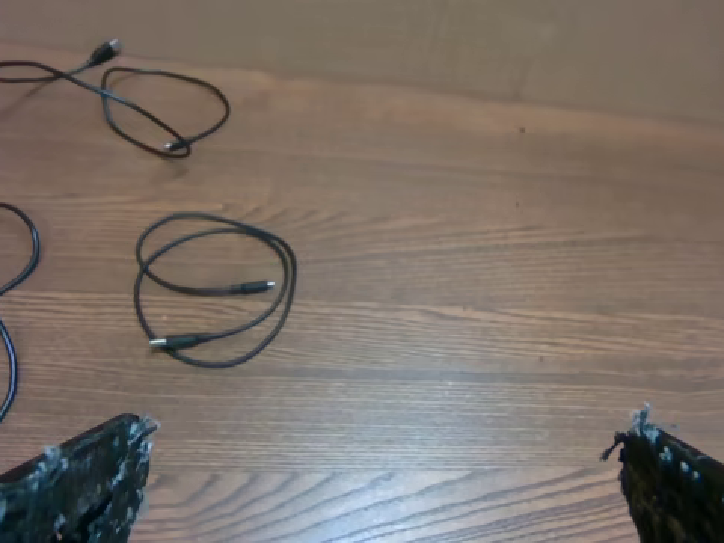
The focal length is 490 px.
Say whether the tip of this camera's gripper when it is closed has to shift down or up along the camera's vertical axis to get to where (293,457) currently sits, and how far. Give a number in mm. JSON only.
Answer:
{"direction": "down", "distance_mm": 119}

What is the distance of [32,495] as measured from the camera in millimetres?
68

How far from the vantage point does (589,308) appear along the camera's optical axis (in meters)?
0.528

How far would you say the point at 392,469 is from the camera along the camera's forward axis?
40.8 centimetres

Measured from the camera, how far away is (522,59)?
685 mm

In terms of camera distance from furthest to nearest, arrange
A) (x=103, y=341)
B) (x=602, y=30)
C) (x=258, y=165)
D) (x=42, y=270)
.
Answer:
1. (x=602, y=30)
2. (x=258, y=165)
3. (x=42, y=270)
4. (x=103, y=341)

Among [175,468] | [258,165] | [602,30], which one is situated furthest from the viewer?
[602,30]

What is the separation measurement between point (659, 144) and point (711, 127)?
5.28 inches

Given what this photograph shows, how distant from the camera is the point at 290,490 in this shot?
0.391m

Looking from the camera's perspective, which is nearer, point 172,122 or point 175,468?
point 175,468

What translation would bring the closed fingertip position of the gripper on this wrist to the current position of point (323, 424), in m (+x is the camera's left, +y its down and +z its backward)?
(0.037, 0.098, -0.328)

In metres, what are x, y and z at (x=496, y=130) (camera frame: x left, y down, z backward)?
(-0.193, -0.201, -0.688)

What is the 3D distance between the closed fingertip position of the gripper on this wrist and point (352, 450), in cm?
34.0

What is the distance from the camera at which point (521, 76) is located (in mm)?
706

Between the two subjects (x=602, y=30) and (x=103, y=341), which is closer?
(x=103, y=341)

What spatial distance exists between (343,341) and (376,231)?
143mm

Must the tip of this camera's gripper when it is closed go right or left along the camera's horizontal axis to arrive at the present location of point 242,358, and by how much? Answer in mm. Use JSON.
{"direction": "left", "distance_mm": 111}

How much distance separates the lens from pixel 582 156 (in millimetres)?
680

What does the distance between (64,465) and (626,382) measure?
520mm

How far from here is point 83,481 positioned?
0.257 feet

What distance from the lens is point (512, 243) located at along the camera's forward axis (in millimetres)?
569

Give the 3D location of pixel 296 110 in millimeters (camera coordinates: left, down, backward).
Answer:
(86, -213, -655)

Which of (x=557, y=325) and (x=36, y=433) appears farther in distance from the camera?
(x=557, y=325)

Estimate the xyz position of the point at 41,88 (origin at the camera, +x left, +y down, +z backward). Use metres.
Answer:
(0.390, -0.224, -0.619)

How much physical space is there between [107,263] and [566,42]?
643 mm

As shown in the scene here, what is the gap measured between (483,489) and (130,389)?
1.014ft

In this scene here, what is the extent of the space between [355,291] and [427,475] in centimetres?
18.9
